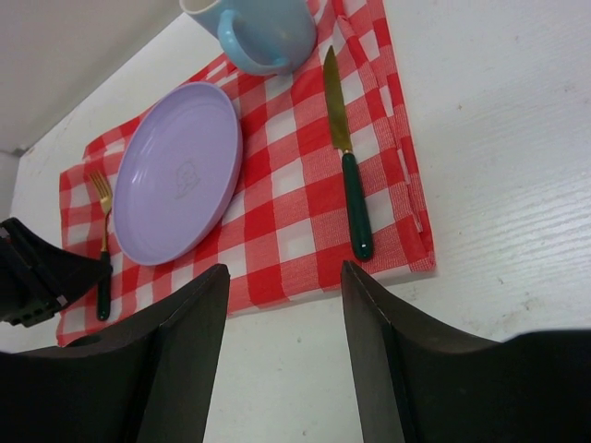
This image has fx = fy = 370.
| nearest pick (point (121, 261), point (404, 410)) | point (404, 410) |
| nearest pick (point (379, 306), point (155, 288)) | point (379, 306) |
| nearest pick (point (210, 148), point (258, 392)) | point (258, 392) |
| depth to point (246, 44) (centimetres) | 29 |
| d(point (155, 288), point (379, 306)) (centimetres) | 32 |
